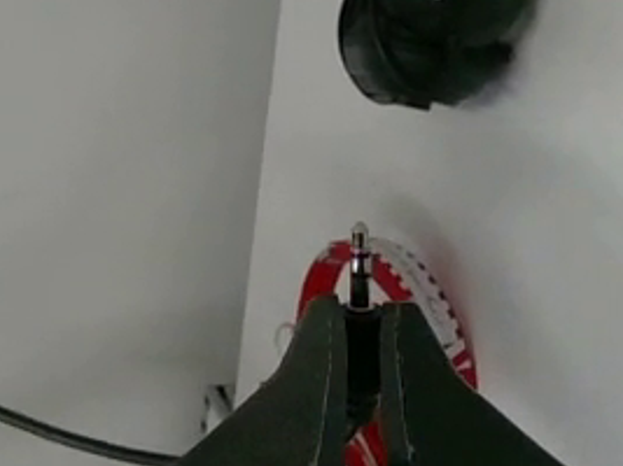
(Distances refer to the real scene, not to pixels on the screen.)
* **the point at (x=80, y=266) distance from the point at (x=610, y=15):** 0.695 metres
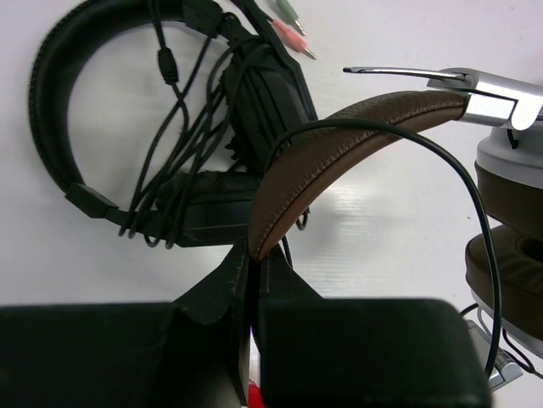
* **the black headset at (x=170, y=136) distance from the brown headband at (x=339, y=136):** 0.177 metres
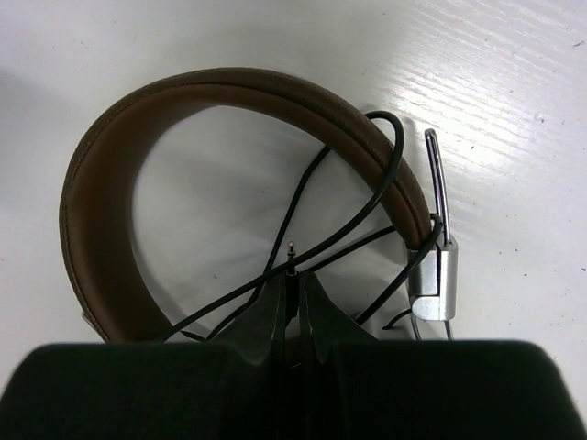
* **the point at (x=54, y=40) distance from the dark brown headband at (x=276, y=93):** 0.103 metres
